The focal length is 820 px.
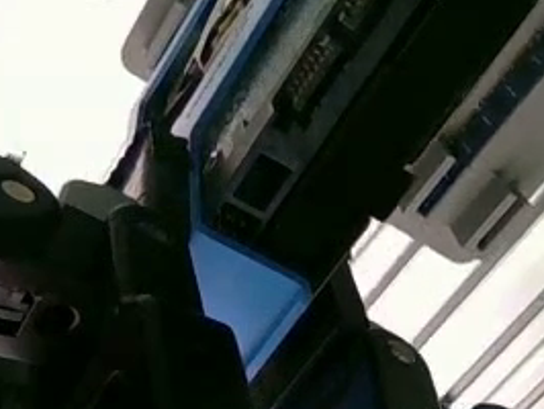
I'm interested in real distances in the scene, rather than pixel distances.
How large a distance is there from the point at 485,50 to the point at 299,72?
0.03 metres

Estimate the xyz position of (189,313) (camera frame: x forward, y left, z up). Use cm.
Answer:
(9.4, 1.0, -1.3)

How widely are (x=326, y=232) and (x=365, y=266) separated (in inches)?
12.42

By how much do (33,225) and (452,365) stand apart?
0.40m

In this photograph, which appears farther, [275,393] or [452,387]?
[452,387]

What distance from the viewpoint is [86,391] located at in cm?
9.4

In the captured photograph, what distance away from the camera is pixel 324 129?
0.405 ft

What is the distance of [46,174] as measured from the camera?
1.340 feet

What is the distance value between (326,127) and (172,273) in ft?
0.11

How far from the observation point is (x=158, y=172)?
13.4cm

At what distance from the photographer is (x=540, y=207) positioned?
42.9 cm

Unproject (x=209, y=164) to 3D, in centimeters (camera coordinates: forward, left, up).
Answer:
(14.2, 1.1, 0.7)

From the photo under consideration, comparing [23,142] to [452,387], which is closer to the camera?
[23,142]

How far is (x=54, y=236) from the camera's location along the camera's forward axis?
108 millimetres

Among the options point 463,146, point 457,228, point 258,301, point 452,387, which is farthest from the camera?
point 452,387

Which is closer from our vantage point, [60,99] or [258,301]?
[258,301]

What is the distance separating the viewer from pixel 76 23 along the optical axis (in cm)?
37.9

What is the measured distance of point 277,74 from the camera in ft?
0.44

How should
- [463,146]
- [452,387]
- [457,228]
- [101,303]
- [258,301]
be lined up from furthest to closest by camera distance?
[452,387], [457,228], [463,146], [258,301], [101,303]

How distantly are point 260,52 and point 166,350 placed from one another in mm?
75

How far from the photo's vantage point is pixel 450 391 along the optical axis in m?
0.48

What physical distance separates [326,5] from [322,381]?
5.8 centimetres

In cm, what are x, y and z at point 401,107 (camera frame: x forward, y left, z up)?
(12.2, -1.9, 1.4)
